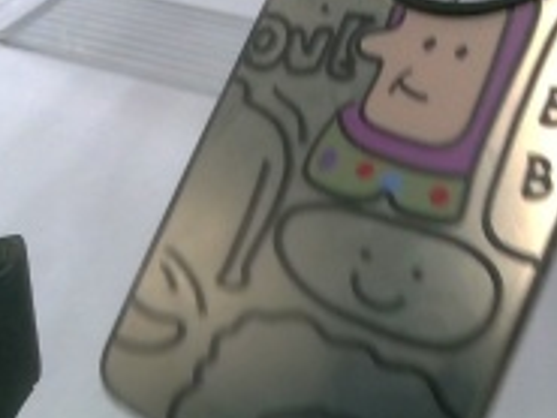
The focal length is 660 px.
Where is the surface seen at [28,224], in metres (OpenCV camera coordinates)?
(-0.105, 0.006, 0.272)

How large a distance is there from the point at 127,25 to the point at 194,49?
0.153ft

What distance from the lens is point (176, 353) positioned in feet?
0.450

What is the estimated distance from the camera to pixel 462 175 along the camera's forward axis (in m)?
0.124

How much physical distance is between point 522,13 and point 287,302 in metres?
0.074

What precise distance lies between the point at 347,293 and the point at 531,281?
0.033 meters

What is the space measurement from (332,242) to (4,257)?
6.6 centimetres

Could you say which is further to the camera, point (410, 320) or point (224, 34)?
point (224, 34)

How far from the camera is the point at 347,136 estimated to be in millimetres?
136

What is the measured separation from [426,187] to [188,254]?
52 mm

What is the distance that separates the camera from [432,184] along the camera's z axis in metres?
0.126

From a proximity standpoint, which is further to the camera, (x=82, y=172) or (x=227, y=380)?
(x=82, y=172)

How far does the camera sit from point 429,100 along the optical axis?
0.430 ft

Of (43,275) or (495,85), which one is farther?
(43,275)

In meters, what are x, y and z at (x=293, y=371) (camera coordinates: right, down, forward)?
(0.003, 0.032, 0.127)

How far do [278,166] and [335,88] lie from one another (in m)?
0.021

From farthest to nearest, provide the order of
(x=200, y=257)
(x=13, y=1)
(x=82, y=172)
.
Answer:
(x=13, y=1) > (x=82, y=172) > (x=200, y=257)

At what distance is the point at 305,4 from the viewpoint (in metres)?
0.151

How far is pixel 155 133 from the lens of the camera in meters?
0.325

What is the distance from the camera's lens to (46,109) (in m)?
0.332

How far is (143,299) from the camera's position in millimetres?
143

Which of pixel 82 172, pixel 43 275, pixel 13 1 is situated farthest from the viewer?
pixel 13 1

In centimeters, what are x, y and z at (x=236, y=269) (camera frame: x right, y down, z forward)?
(-0.9, 1.3, 13.7)
